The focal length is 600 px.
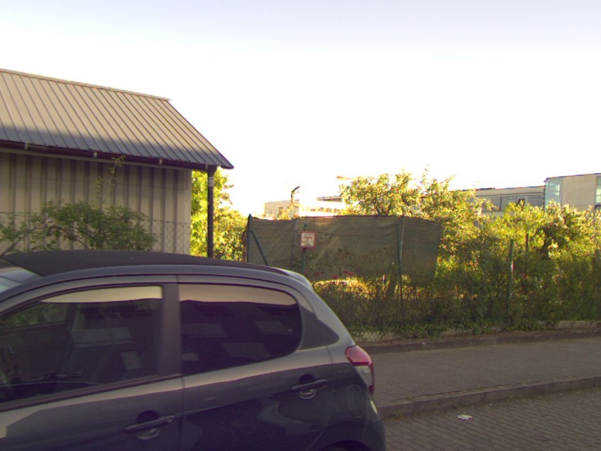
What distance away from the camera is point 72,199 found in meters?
6.66

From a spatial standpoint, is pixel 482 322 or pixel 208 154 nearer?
pixel 208 154

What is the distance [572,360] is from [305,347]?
21.2ft

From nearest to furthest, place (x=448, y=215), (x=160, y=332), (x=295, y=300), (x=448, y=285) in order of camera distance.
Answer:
(x=160, y=332) < (x=295, y=300) < (x=448, y=285) < (x=448, y=215)

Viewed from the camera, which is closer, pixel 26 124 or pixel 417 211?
pixel 26 124

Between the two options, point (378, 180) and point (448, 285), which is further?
point (378, 180)

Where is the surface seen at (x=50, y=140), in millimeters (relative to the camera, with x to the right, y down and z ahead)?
(-2667, -878, 6188)

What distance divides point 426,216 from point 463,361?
3.71 m

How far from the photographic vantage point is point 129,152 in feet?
21.7

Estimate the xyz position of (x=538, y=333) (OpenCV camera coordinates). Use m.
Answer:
(3.84, 1.71, 10.18)

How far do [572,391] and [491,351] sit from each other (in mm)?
1593

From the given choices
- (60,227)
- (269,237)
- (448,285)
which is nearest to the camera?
(60,227)

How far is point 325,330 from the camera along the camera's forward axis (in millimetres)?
3018

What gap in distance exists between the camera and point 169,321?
8.20 feet

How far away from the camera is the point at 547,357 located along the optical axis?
826 centimetres

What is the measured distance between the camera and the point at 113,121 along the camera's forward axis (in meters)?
7.31

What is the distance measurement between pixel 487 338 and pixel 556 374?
7.24 ft

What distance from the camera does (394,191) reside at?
12484 mm

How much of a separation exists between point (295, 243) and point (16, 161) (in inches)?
134

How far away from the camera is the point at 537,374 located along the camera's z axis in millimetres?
7007

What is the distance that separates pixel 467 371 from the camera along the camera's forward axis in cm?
697

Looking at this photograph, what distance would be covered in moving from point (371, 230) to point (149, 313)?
306 inches

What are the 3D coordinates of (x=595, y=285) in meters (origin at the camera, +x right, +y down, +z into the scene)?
(5.47, 1.11, 11.89)
